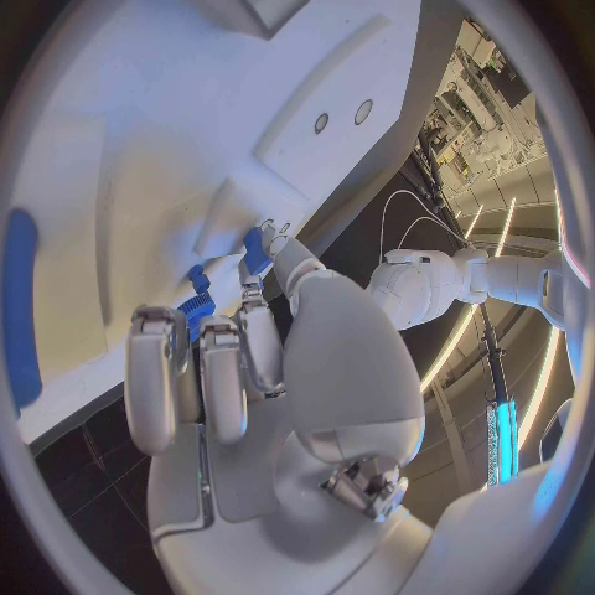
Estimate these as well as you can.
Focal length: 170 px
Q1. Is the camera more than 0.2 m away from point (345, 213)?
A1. yes

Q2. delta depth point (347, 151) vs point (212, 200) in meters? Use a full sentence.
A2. Along the depth axis, point (347, 151) lies beyond point (212, 200) by 0.05 m.

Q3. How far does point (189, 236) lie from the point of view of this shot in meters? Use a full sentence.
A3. From where the picture was taken, point (189, 236) is about 0.09 m away.

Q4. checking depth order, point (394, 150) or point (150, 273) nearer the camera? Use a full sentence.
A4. Comparing how far point (394, 150) and point (150, 273) are from the camera, the nearer is point (150, 273).

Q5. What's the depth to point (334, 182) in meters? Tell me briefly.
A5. Measured from the camera, point (334, 182) is 0.18 m away.

